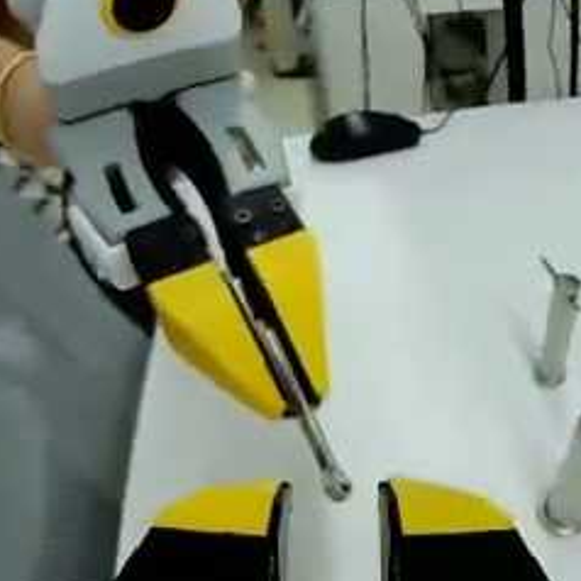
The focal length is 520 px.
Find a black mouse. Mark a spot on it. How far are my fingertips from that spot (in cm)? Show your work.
Where the fingertips would meet: at (333, 490), depth: about 12.5 cm
Black mouse: at (367, 133), depth: about 48.8 cm
Forward = object depth - fingertip depth = 48.8 - 12.5 = 36.3 cm
Right of the fingertips: about 4.4 cm
Down from the fingertips: about -17.8 cm
Total distance = sqrt(forward^2 + right^2 + down^2) = sqrt(36.3^2 + 4.4^2 + (-17.8)^2) = 40.7 cm
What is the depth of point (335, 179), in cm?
46.6
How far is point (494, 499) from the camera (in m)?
0.196
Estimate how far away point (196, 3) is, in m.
0.161
